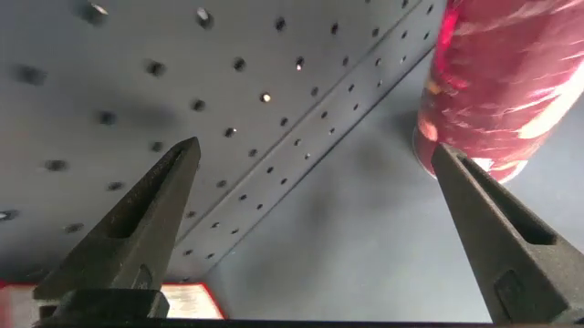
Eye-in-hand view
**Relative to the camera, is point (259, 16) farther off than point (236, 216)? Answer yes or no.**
No.

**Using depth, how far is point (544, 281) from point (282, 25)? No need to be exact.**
0.11 metres.

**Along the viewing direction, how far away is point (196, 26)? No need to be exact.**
0.10 metres.

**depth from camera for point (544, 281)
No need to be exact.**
0.07 metres.

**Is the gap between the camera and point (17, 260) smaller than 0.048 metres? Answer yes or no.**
No.

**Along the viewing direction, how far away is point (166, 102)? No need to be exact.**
0.10 metres.

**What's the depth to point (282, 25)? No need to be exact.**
0.12 metres.

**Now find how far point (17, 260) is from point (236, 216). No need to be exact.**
0.10 metres.

